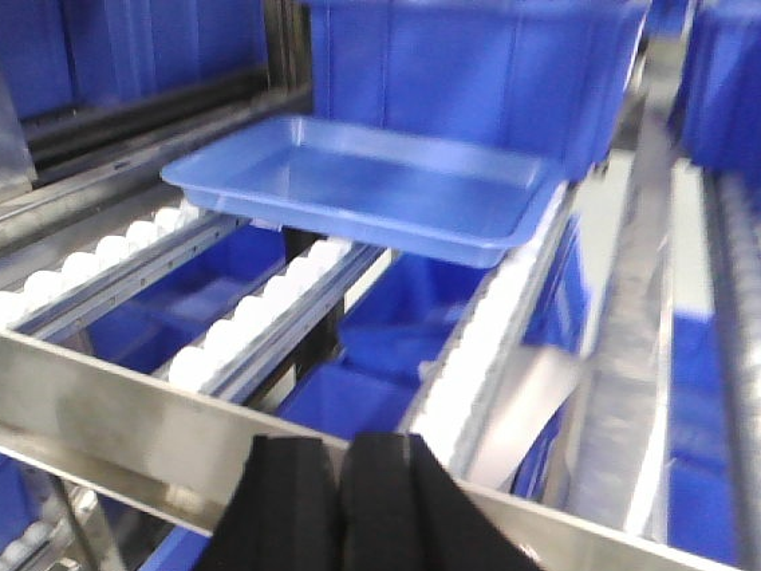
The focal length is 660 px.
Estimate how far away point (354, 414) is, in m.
1.036
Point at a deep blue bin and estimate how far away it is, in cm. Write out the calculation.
Position in the image: (525, 74)
Edge pixels: (315, 89), (623, 89)
Apparent size = 623 - 315 = 308 px
Physical size: about 32.9 cm
Distance = focal length * physical size / apparent size = 660 * 32.9 / 308 = 70.5 cm
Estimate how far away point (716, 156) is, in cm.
74.8
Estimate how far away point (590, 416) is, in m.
0.327
